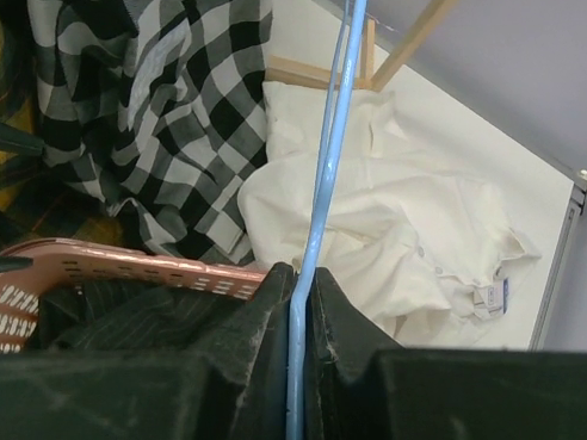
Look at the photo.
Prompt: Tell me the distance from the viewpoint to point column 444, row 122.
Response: I'd say 0.738 m.

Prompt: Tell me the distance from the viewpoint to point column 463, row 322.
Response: I'd say 0.636 m.

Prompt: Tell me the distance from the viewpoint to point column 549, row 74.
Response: I'd say 0.687 m.

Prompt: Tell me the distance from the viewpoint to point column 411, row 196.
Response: I'd say 0.604 m.

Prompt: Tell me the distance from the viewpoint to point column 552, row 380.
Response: I'd say 0.033 m.

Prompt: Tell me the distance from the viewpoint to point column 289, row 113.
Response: I'd say 0.639 m.

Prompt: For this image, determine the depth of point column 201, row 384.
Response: Looks like 0.033 m.

